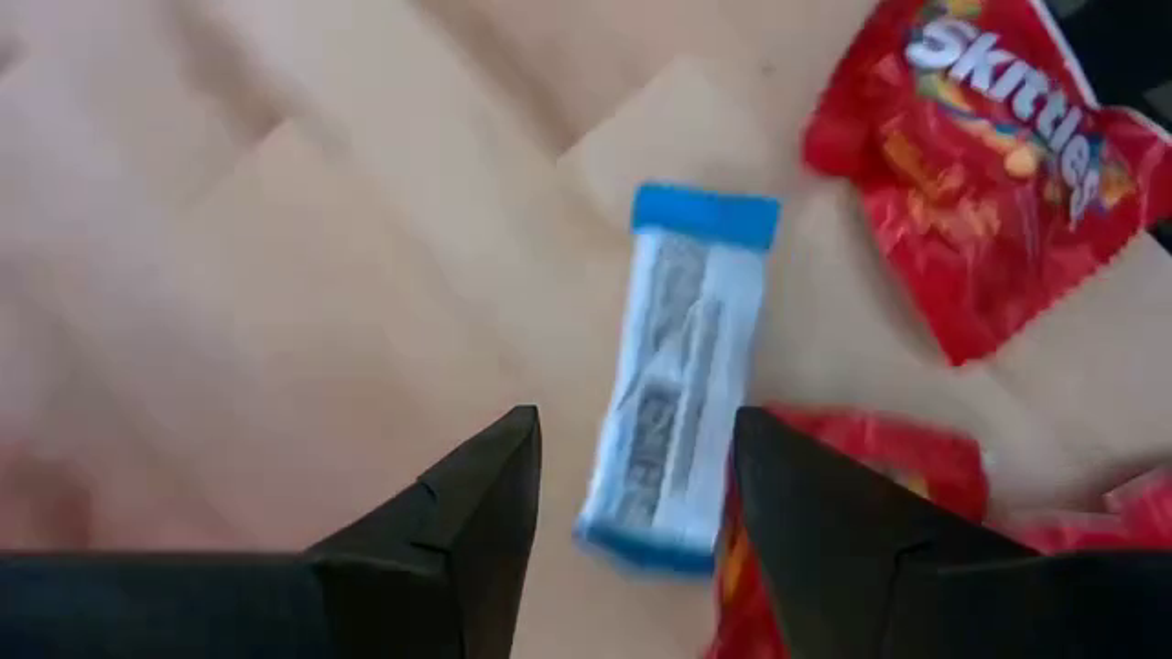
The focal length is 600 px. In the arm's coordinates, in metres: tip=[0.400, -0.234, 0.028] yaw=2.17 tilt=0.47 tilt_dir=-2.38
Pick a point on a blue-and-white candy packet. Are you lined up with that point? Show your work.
Blue-and-white candy packet: pixel (678, 392)
Going straight down, the gripper lands at: (644, 430)
Gap right in the picture ≈ 0.008 m
Gap up in the picture ≈ 0.008 m
Picture right, in the arm's axes = (cos(yaw), sin(yaw)) = (cos(2.17), sin(2.17)) = (-0.564, 0.826)
Picture up, in the arm's axes = (-sin(yaw), cos(yaw)) = (-0.826, -0.564)
Move = gap right × picture right + gap up × picture up = 0.008 × (-0.564, 0.826) + 0.008 × (-0.826, -0.564) = (-0.011, 0.002) m
Target = tip + move = (0.400, -0.234) + (-0.011, 0.002) = (0.389, -0.232) m
Distance to move = √((-0.011)² + 0.002²) = 0.011 m
Lined up (within 0.02 m)? 0.011 < 0.02, so yes
